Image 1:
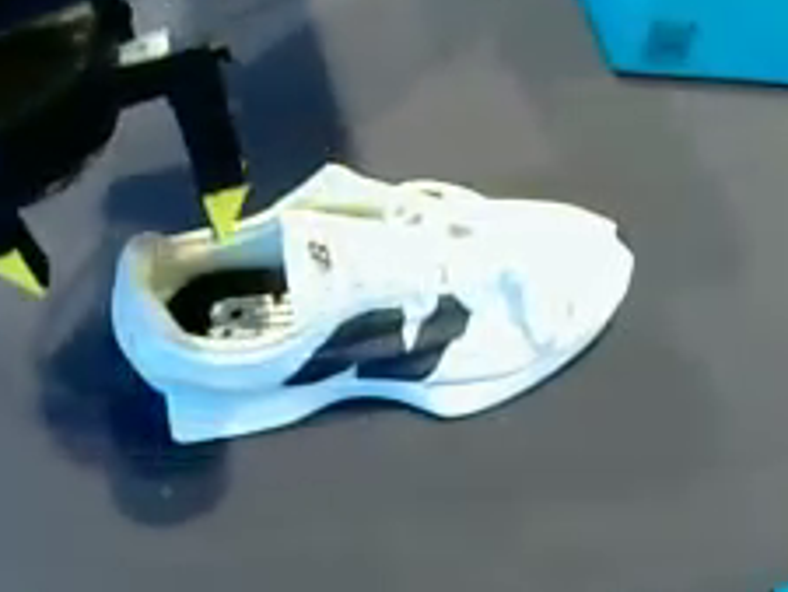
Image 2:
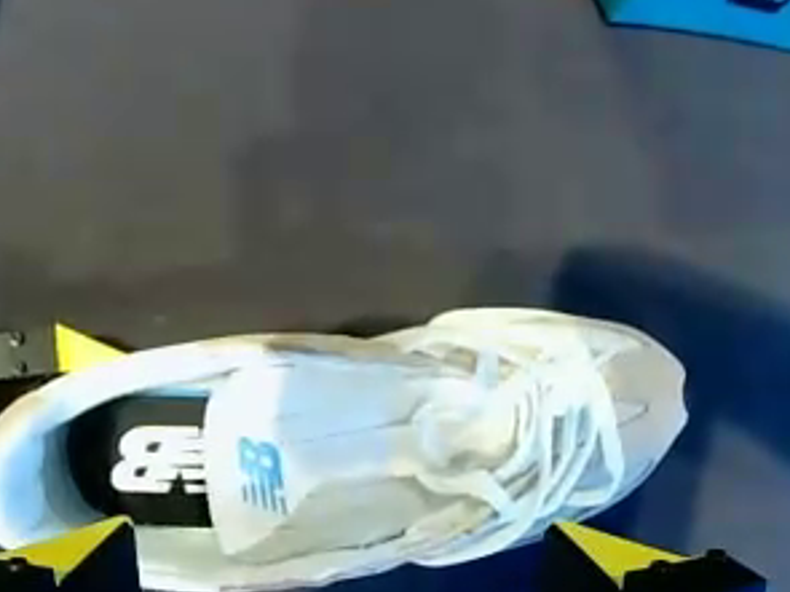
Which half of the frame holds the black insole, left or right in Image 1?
Left
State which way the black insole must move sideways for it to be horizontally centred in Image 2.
Right
